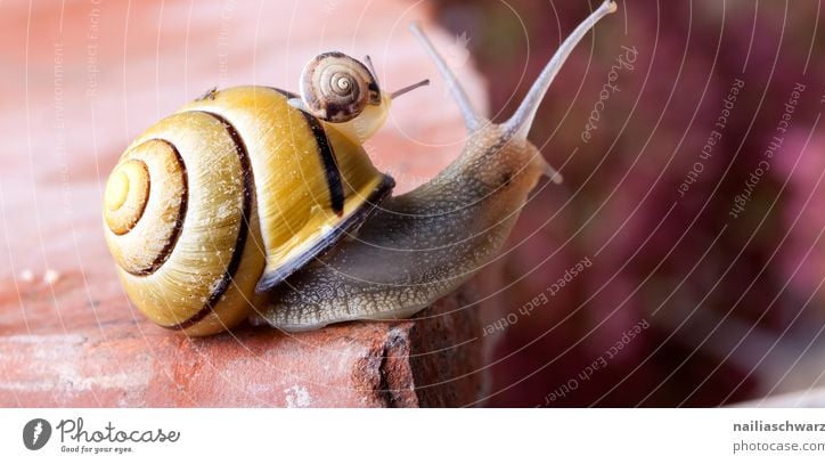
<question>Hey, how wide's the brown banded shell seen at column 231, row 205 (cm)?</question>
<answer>2.0 centimetres</answer>
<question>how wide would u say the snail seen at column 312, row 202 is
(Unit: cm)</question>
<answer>1.9 centimetres</answer>
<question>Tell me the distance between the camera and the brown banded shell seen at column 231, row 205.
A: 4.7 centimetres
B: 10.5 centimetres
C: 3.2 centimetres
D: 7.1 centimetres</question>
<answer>B</answer>
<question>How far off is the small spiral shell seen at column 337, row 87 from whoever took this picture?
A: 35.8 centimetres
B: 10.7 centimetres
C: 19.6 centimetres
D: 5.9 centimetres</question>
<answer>B</answer>
